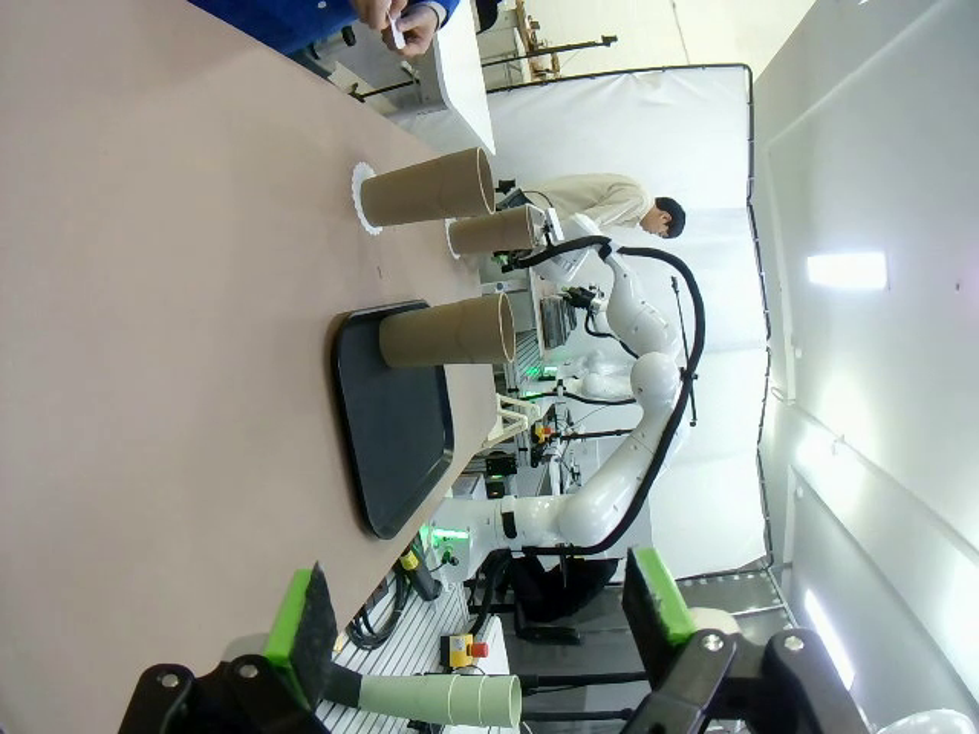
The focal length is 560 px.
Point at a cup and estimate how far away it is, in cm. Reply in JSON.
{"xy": [447, 187], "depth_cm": 62.8}
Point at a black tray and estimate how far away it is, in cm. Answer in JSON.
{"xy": [395, 413], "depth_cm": 70.6}
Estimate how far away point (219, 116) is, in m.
0.40
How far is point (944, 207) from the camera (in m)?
1.71
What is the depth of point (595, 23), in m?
4.70
